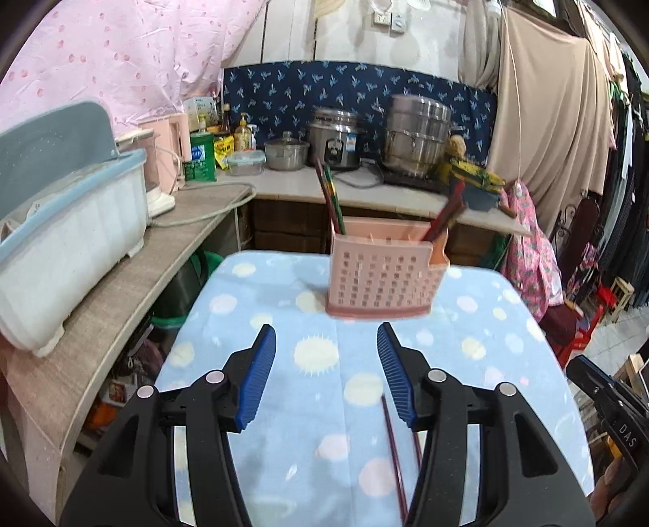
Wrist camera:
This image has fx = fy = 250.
The camera sees pixel (371, 216) at a depth of 0.824 m.
In the real scene, pixel (371, 216) and pixel (458, 197) are separated by 0.548 m, point to point.
The depth at pixel (226, 184) is 0.711 m.
The z-distance from the camera to pixel (373, 278) is 0.351 m.
Of the two, pixel (341, 142) and pixel (468, 362), the one nearest the camera is pixel (468, 362).
